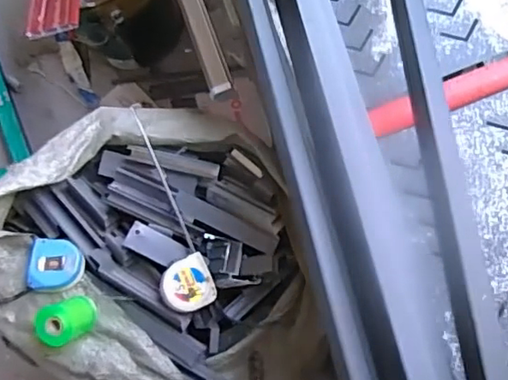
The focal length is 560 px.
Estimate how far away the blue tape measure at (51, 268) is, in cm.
75.8
